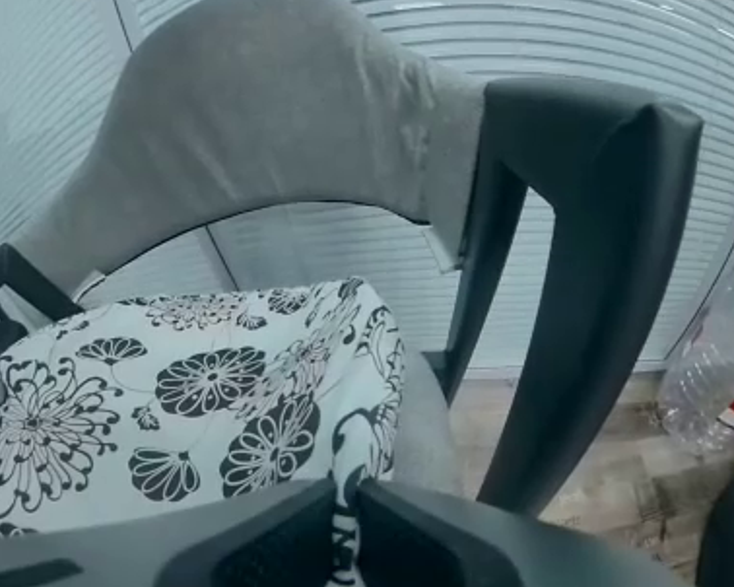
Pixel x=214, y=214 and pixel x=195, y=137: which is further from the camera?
pixel x=214, y=214
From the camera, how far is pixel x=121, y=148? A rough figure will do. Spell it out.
two hundred seventy-five millimetres
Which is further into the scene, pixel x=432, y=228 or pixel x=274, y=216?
pixel x=274, y=216
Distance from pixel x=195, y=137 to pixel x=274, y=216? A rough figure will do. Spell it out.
two hundred eleven millimetres
